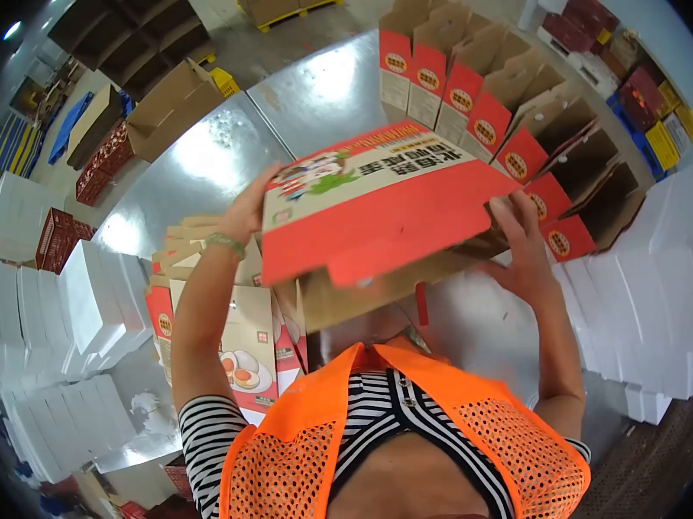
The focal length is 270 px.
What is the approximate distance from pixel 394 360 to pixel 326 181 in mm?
248

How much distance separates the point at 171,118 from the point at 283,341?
1.236 m

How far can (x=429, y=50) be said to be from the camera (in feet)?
1.326

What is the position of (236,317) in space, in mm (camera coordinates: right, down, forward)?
(-226, 121, 506)

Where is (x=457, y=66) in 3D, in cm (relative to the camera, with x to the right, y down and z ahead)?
(22.4, -39.2, 39.8)

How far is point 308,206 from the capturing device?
12.03 inches

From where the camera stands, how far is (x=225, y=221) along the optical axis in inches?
15.57

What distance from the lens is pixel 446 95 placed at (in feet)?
1.623

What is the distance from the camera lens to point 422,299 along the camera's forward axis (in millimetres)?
586

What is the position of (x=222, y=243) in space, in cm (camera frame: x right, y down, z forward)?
(-18.6, -2.3, 36.9)

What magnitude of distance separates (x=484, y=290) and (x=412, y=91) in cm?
52.8

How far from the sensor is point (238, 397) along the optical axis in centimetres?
52.0

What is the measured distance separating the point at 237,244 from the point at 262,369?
11.14 inches

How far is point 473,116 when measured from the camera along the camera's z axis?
45.4 centimetres

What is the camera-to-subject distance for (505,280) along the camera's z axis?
0.293 meters

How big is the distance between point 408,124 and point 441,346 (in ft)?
1.593

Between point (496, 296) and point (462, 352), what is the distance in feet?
0.521

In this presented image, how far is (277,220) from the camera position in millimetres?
308
